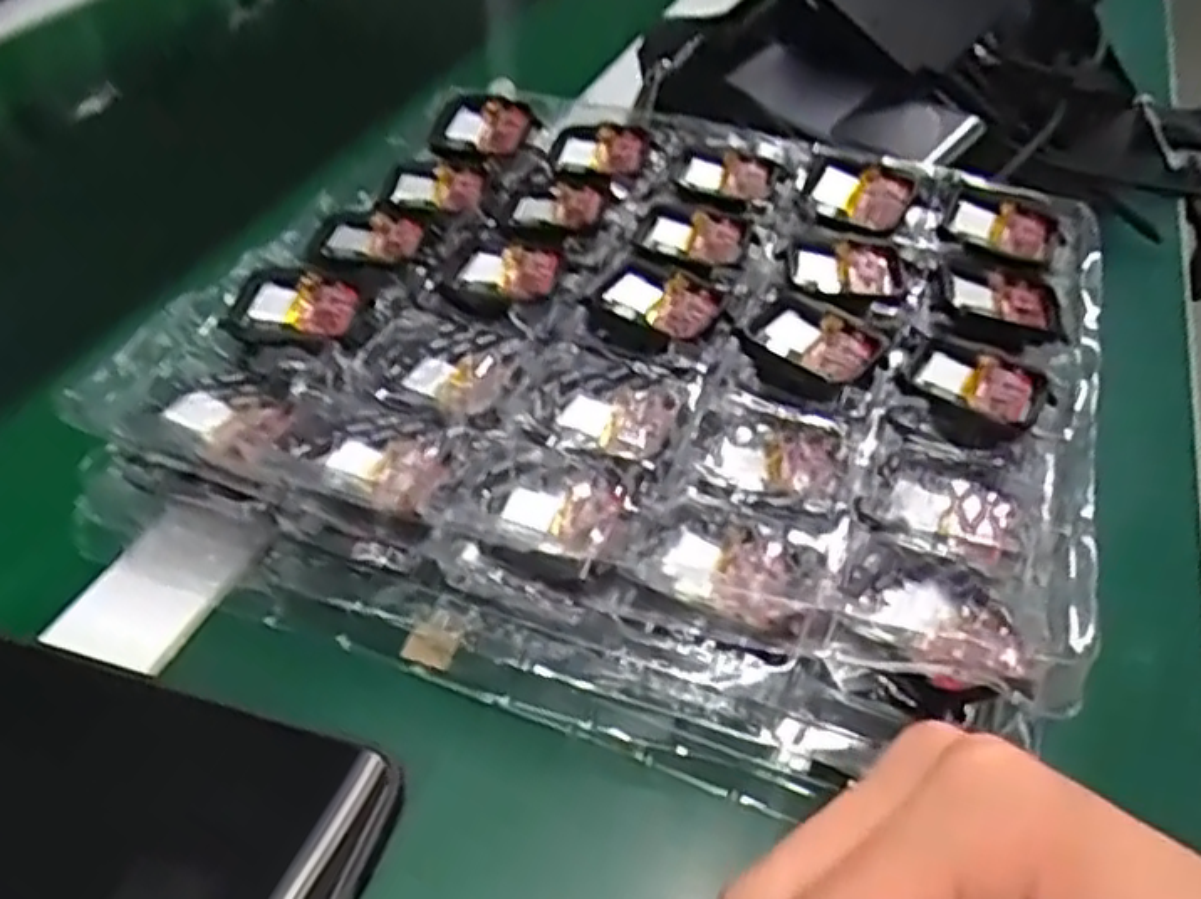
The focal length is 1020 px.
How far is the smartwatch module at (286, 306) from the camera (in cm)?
35.4
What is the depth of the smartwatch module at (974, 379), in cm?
33.2
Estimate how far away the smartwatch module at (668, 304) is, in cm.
36.1
